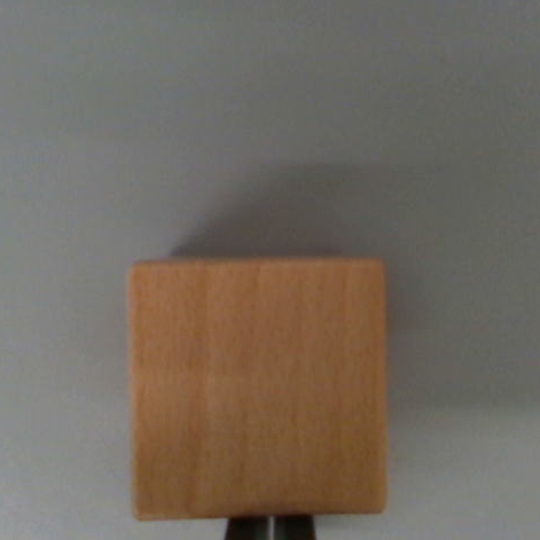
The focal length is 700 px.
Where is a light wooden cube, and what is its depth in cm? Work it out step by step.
Pixel: (258, 355)
Edges: (255, 259), (262, 514)
Size in the image = √((262 - 255)² + (514 - 259)²) = 255 px
True size ≈ 4.3 cm
Depth = focal length · true size / size in the image = 700 · 4.3 / 255 = 11.8 cm
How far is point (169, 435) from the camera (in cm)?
11.9
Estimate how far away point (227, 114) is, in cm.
15.4
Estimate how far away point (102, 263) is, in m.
0.156
